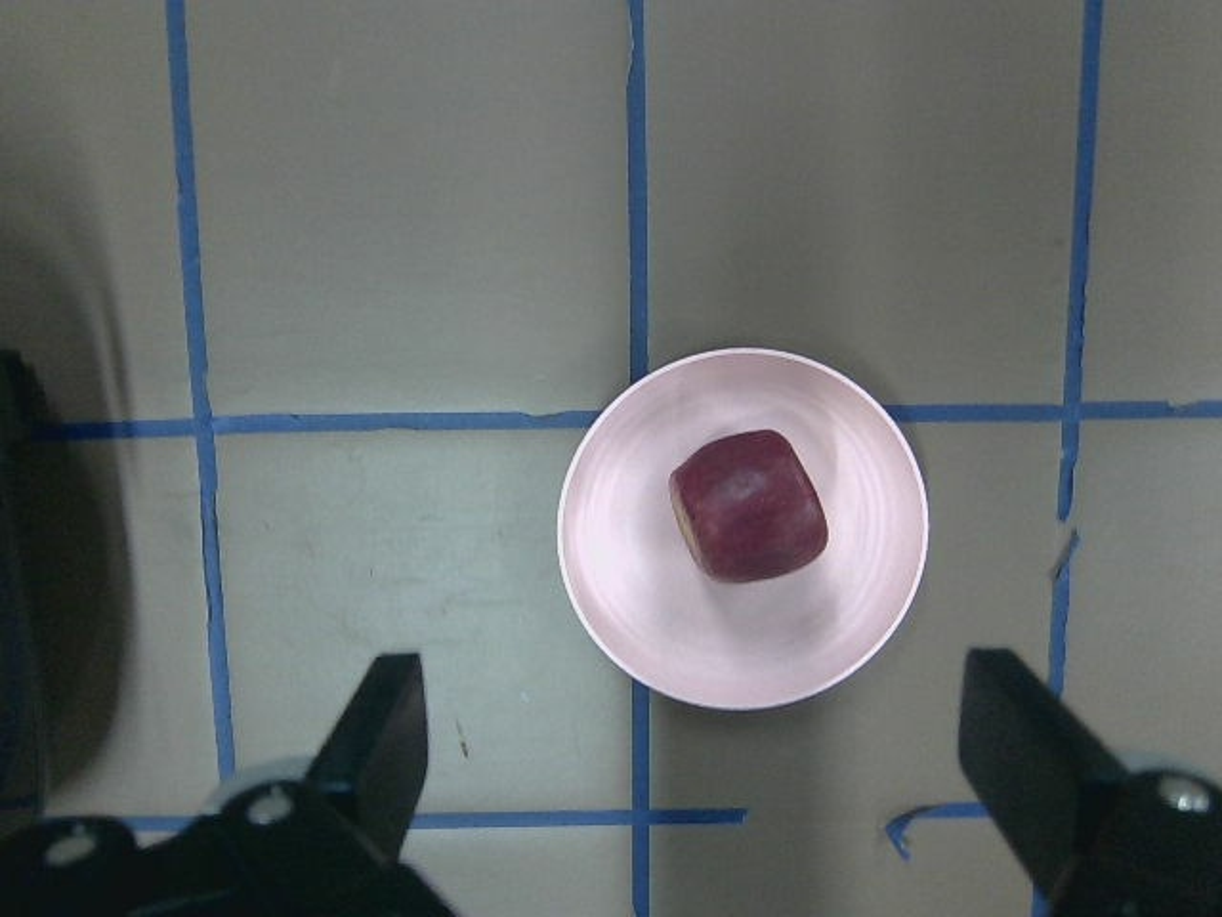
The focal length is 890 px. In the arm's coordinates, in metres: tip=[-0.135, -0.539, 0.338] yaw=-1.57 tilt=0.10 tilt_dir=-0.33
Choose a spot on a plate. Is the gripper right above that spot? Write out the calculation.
Plate: at (760, 644)
Spot straight below the gripper: (642, 460)
Gap right in the picture ≈ 0.065 m
Gap up in the picture ≈ -0.106 m
Picture right, in the arm's axes = (cos(yaw), sin(yaw)) = (cos(-1.57), sin(-1.57)) = (0.001, -1.000)
Picture up, in the arm's axes = (-sin(yaw), cos(yaw)) = (1.000, 0.001)
Move = gap right × picture right + gap up × picture up = 0.065 × (0.001, -1.000) + (-0.106) × (1.000, 0.001) = (-0.106, -0.065) m
New position = tip + move = (-0.135, -0.539) + (-0.106, -0.065) = (-0.241, -0.604) m
Distance to move = √((-0.106)² + (-0.065)²) = 0.124 m
Lined up (within 0.02 m)? 0.124 ≥ 0.02, so no
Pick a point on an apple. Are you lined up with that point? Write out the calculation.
Apple: at (749, 511)
Spot straight below the gripper: (642, 460)
Gap right in the picture ≈ 0.048 m
Gap up in the picture ≈ -0.016 m
Picture right, in the arm's axes = (cos(yaw), sin(yaw)) = (cos(-1.57), sin(-1.57)) = (0.001, -1.000)
Picture up, in the arm's axes = (-sin(yaw), cos(yaw)) = (1.000, 0.001)
Move = gap right × picture right + gap up × picture up = 0.048 × (0.001, -1.000) + (-0.016) × (1.000, 0.001) = (-0.016, -0.048) m
New position = tip + move = (-0.135, -0.539) + (-0.016, -0.048) = (-0.151, -0.587) m
Distance to move = √((-0.016)² + (-0.048)²) = 0.051 m
Lined up (within 0.02 m)? 0.051 ≥ 0.02, so no
